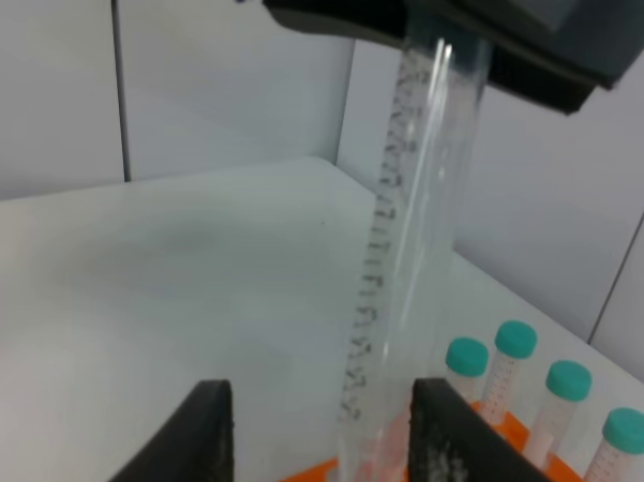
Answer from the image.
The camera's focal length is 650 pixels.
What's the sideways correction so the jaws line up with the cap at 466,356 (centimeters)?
8.9 centimeters to the right
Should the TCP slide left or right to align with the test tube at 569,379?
right
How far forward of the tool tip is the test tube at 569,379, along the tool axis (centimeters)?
18.2 centimeters
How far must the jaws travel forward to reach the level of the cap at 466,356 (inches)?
7.7 inches
